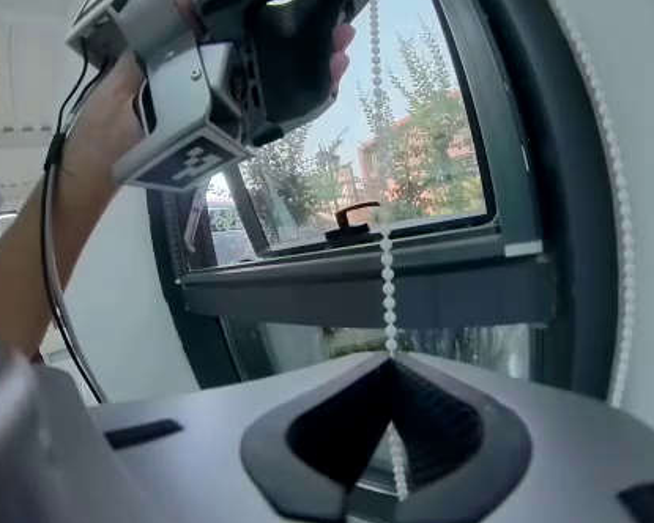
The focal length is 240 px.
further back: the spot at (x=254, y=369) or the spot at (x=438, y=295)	The spot at (x=254, y=369).
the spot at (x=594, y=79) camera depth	6 cm.
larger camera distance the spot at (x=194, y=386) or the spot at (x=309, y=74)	The spot at (x=194, y=386).
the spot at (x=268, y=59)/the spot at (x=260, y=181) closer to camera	The spot at (x=268, y=59).
